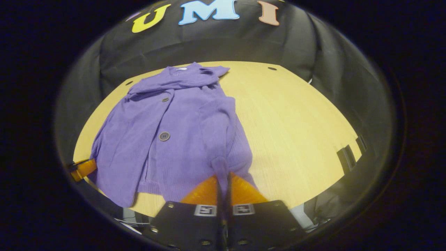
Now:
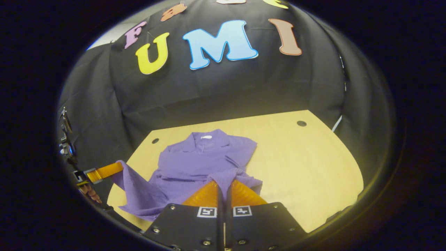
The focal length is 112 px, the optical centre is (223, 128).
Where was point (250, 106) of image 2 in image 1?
[225, 53]
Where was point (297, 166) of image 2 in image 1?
[269, 86]
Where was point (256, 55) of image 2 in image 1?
[237, 17]
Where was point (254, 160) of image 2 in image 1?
[227, 80]
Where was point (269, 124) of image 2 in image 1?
[241, 66]
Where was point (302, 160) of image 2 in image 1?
[273, 84]
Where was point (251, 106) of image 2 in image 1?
[226, 53]
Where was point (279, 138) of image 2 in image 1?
[250, 72]
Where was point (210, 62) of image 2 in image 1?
[197, 19]
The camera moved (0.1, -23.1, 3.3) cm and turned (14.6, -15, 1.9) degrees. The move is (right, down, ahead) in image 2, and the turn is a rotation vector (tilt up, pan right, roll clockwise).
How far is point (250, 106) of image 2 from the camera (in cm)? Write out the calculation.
Same point in image 1: (225, 53)
Lens distortion: too large to triangulate
Estimated depth ≈ 59.5 cm
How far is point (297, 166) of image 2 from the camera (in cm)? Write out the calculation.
Same point in image 1: (269, 86)
Lens distortion: too large to triangulate
Estimated depth ≈ 29.2 cm
